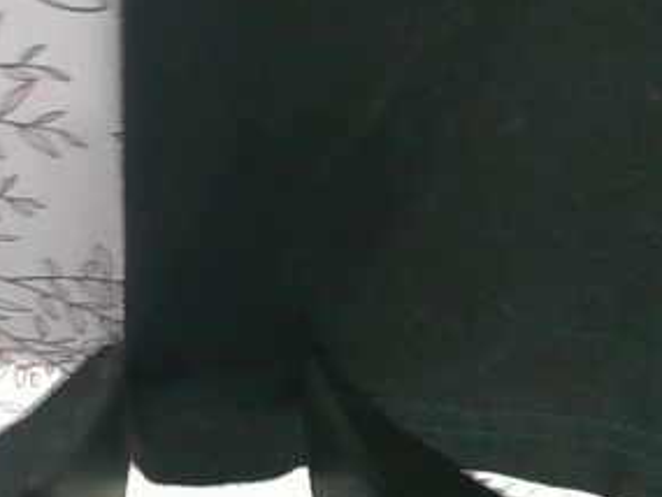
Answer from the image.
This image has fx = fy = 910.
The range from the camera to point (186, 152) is 115mm.
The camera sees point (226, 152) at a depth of 116mm.
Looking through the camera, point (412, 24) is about 105mm away.
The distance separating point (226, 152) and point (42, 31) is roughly 28mm.
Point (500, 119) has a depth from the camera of 116mm.
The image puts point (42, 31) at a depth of 100mm.
